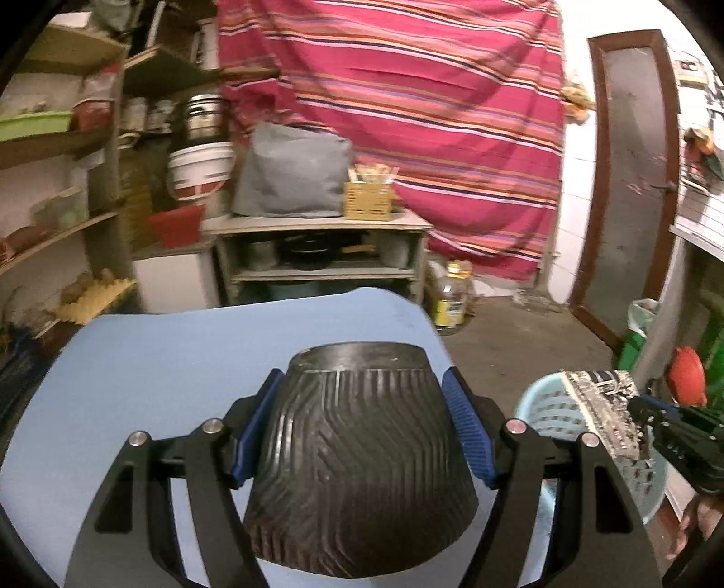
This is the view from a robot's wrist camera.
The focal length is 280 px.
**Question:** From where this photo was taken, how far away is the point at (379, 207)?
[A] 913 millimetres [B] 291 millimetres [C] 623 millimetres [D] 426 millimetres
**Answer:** [A] 913 millimetres

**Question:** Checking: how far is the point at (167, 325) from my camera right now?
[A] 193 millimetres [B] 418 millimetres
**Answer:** [B] 418 millimetres

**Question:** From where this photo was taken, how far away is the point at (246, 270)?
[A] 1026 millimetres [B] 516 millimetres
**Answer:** [A] 1026 millimetres

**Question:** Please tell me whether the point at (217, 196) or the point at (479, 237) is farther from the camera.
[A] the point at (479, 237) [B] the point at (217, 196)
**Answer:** [A] the point at (479, 237)

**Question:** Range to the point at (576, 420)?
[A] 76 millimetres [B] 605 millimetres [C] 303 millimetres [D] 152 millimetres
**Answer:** [C] 303 millimetres

